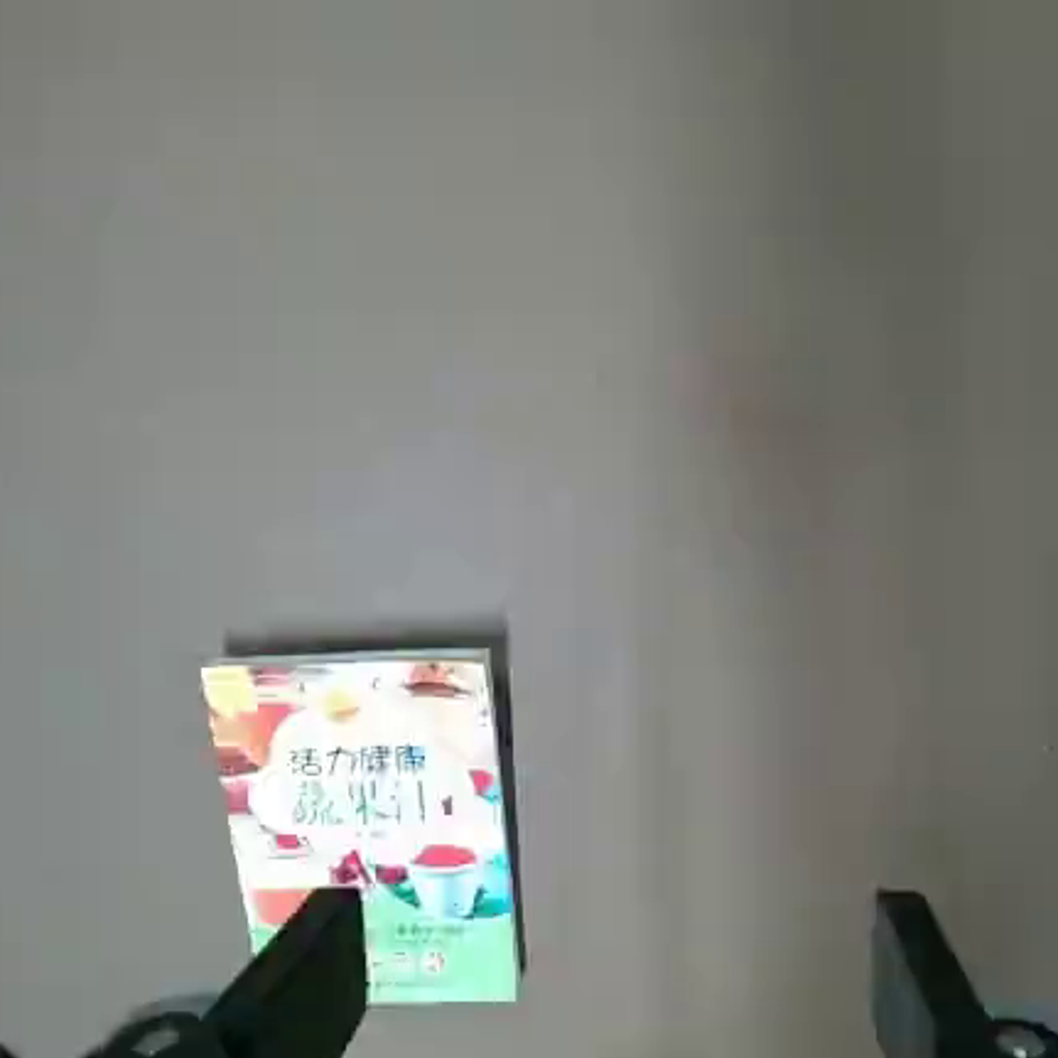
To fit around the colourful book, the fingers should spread 17.8 cm.
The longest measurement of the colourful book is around 24.9 cm.
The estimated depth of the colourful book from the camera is 59.4 cm.
